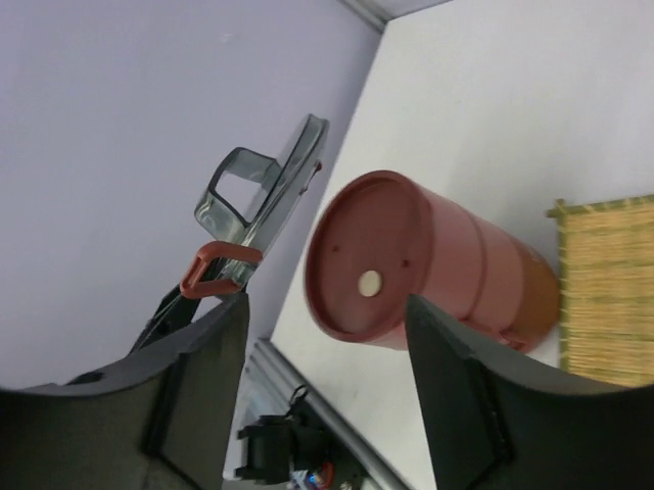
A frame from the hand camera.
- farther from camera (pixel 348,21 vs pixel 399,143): pixel 348,21
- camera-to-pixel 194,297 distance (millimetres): 207
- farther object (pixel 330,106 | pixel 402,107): pixel 330,106
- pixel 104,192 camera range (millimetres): 651
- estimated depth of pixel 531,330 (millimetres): 389
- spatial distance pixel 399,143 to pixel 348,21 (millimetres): 305
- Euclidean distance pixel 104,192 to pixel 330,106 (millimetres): 456
